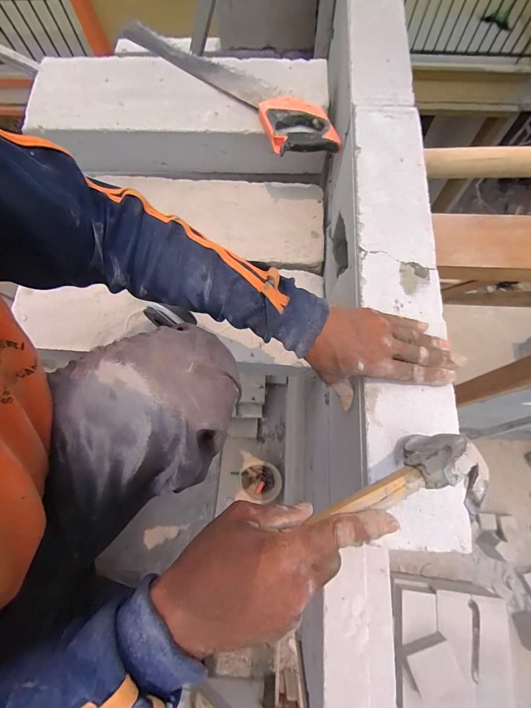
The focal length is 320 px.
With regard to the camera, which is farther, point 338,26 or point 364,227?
point 338,26

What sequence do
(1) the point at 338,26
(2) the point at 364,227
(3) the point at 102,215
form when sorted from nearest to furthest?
(3) the point at 102,215, (2) the point at 364,227, (1) the point at 338,26

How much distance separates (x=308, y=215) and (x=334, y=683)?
31.27 inches

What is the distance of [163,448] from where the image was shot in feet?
0.983

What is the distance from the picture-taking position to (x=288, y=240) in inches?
26.25

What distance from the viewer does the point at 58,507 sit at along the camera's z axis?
0.346 metres

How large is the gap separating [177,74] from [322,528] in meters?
0.856

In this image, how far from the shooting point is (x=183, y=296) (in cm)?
33.6

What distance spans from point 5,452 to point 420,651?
2669mm

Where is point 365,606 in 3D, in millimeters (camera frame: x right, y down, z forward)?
(145, 368, 467)

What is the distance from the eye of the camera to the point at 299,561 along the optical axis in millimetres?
209

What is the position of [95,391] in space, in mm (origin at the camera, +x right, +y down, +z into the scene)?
(-157, 35, 297)

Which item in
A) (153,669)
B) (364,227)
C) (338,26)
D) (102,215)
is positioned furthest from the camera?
(338,26)

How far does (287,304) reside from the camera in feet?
1.048

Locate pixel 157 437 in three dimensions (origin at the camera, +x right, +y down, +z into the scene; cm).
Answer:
(-9.6, 7.4, 28.5)

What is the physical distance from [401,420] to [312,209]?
518mm

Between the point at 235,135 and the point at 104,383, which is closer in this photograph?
the point at 104,383

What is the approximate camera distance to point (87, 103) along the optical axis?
646 millimetres

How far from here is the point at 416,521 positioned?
0.310m

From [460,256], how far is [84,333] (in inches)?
26.77

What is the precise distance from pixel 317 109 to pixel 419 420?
0.583m

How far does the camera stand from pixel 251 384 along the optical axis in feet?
8.369
